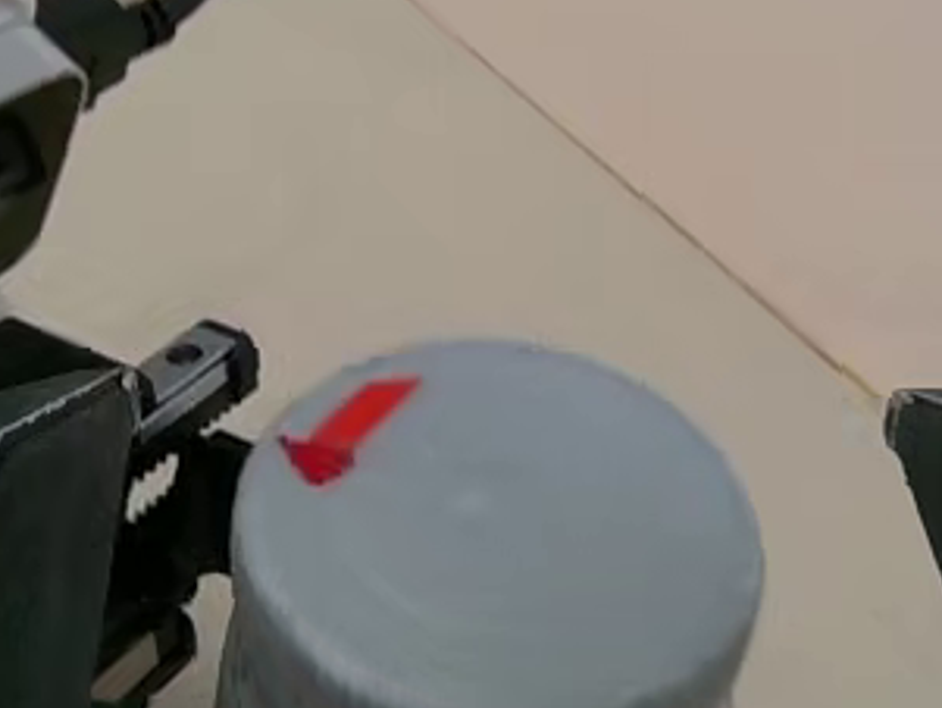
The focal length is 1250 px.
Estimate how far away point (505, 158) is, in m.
0.515
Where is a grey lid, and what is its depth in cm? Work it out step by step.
Position in the image: (521, 593)
Opposite edges: (237, 538), (757, 583)
Span in pixels = sqrt((757 - 237)**2 + (583 - 538)**2) = 522 px
Real span ~ 4.8 cm
Depth = focal length * real span / span in pixels = 1250 * 4.8 / 522 = 11.5 cm
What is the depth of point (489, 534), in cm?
11.7
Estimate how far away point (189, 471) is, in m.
0.191
